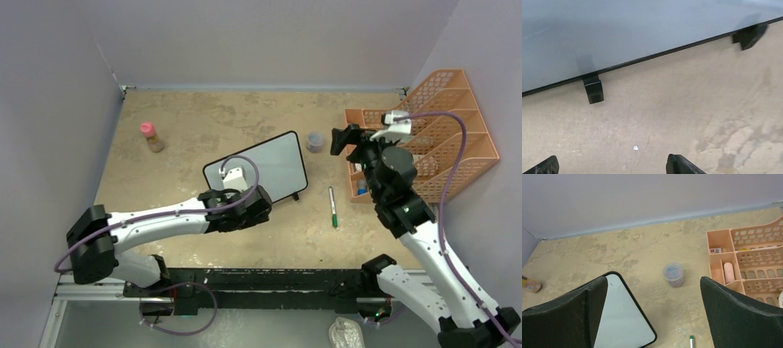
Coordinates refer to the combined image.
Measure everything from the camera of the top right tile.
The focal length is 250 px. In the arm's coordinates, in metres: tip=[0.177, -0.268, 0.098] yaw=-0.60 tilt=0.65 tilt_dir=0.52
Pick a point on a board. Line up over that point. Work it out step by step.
Board: pixel (613, 25)
Going straight down, the gripper lands at: (591, 122)
Gap right in the picture: about 0.003 m
Gap up in the picture: about 0.079 m
Picture right, in the arm's axes = (cos(yaw), sin(yaw)) = (cos(-0.60), sin(-0.60)) = (0.825, -0.565)
Picture up, in the arm's axes = (-sin(yaw), cos(yaw)) = (0.565, 0.825)
Move = gap right * picture right + gap up * picture up = 0.003 * (0.825, -0.565) + 0.079 * (0.565, 0.825) = (0.047, 0.063) m
New position = tip + move = (0.177, -0.268) + (0.047, 0.063) = (0.224, -0.205) m
Length of the move = sqrt(0.047^2 + 0.063^2) = 0.079 m
Already lined up (within 0.02 m)? 0.079 >= 0.02, so no
